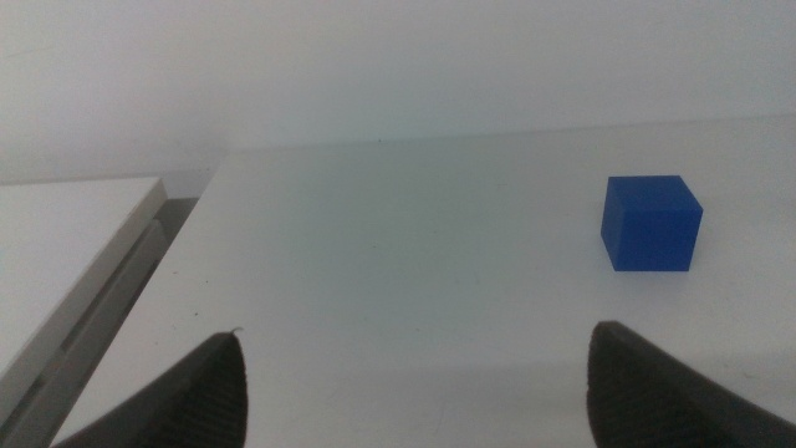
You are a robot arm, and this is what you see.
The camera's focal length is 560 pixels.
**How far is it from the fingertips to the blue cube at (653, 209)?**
31.3 cm.

